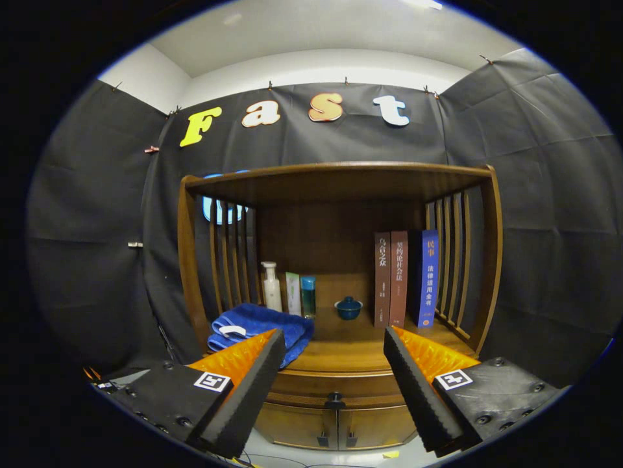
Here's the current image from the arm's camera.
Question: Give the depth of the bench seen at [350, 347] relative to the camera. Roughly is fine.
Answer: That's 38cm.

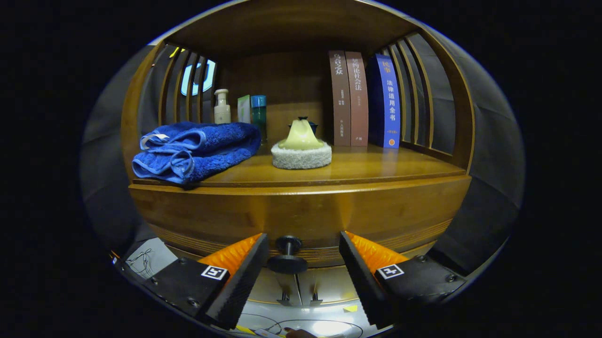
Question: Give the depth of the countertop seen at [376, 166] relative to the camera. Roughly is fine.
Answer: That's 17cm.

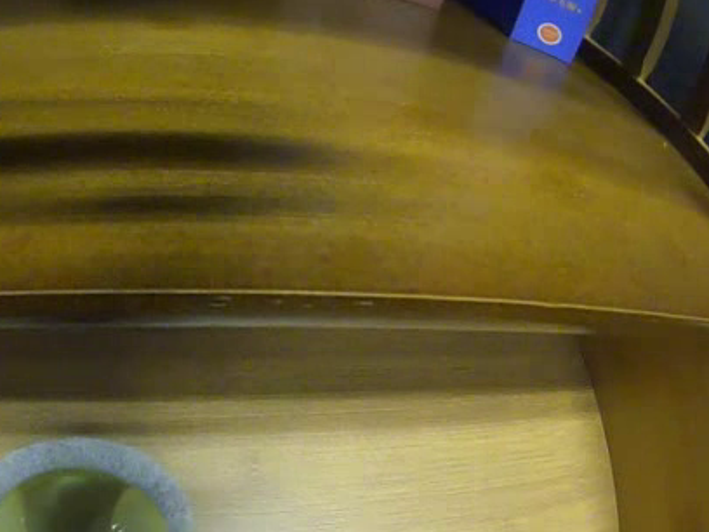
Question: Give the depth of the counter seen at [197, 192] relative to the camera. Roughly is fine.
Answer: That's 10cm.

